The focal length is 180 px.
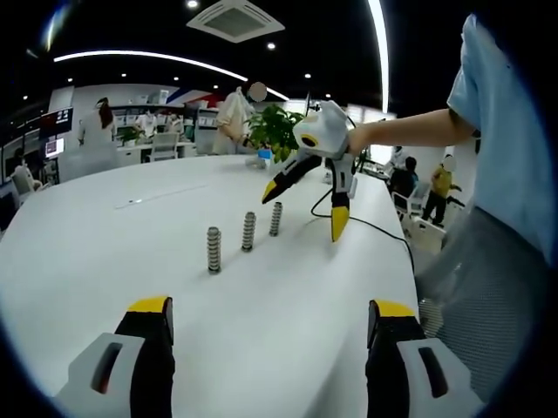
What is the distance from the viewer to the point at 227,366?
4.17 inches

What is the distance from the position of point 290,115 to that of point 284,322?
807 mm

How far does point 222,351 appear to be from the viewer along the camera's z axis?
0.389 feet

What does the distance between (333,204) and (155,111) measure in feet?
19.717

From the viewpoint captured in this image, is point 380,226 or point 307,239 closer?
point 307,239

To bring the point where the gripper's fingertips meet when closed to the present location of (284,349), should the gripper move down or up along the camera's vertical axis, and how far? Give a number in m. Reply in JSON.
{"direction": "down", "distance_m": 0.057}

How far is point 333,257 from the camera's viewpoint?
0.900 feet

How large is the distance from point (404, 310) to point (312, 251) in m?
0.211

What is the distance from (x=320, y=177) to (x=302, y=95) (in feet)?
16.924

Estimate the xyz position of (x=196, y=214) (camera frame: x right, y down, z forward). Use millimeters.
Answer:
(-154, -3, 345)

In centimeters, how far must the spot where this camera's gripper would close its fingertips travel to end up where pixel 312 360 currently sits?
7.1

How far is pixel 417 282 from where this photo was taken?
22.9cm

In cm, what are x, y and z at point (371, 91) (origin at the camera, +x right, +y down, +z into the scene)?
(249.1, -318.3, 342.2)

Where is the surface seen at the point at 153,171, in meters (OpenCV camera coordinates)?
(-0.530, -0.198, 0.665)

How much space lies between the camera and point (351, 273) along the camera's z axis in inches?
9.53

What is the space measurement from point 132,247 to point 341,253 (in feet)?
1.084

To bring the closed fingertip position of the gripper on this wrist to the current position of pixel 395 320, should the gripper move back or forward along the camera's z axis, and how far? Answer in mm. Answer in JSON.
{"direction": "back", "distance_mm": 47}

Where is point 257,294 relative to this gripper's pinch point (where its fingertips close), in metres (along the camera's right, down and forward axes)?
(-0.022, 0.027, 0.072)

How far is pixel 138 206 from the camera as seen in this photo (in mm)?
333

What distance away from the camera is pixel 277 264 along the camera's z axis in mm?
243

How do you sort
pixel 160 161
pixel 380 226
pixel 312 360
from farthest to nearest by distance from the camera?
pixel 160 161 > pixel 380 226 > pixel 312 360

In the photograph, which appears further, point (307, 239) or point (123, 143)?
point (123, 143)

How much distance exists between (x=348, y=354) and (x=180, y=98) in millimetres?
6496

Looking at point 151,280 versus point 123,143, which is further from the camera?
point 123,143

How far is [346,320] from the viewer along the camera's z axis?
164 mm

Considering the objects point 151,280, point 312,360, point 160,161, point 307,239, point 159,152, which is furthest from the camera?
point 159,152

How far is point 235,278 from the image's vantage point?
206mm
